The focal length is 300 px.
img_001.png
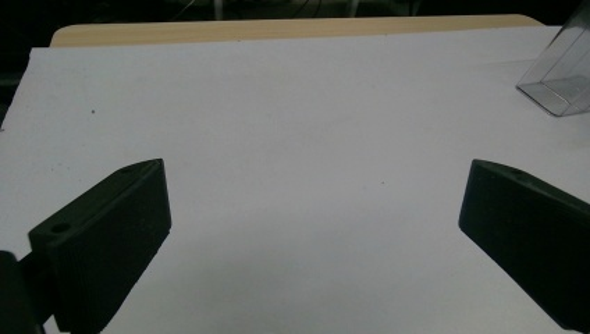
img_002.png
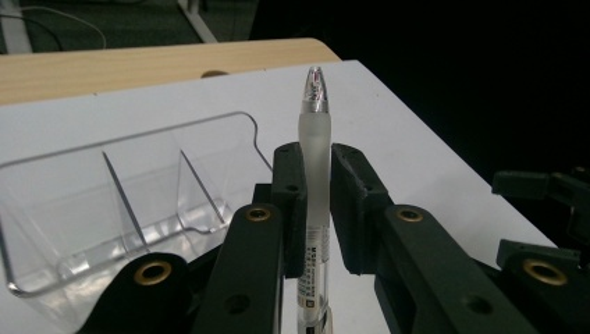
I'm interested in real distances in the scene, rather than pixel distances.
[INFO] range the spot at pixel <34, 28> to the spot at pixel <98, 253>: 148 centimeters
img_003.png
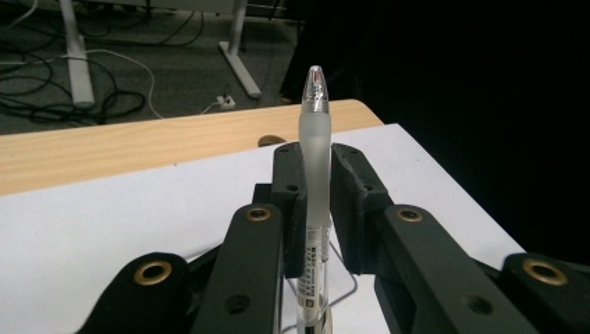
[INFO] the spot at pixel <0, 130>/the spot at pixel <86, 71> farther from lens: the spot at pixel <86, 71>
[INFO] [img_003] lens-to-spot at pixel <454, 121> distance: 93 centimeters
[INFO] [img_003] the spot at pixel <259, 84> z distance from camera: 166 centimeters
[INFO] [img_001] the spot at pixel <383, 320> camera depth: 17 centimeters
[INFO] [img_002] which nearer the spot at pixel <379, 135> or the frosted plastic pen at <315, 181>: the frosted plastic pen at <315, 181>
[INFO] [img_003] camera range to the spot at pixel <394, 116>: 118 centimeters
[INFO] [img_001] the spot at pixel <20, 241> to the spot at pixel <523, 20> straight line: 79 centimeters
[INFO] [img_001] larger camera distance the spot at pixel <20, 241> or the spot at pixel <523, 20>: the spot at pixel <523, 20>
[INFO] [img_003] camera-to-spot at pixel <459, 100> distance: 91 centimeters
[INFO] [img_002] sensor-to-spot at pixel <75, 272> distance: 20 centimeters
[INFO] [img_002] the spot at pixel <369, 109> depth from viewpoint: 43 centimeters
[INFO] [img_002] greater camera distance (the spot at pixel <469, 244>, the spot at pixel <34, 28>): the spot at pixel <34, 28>
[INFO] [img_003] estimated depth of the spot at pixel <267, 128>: 46 centimeters
